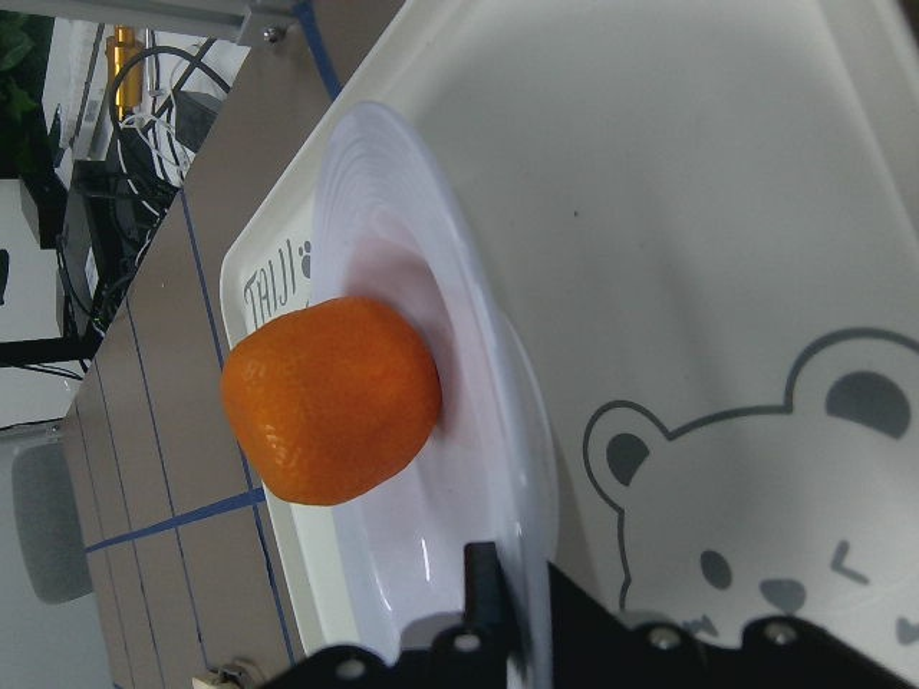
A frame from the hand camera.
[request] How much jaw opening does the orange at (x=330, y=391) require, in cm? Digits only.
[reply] 6.8
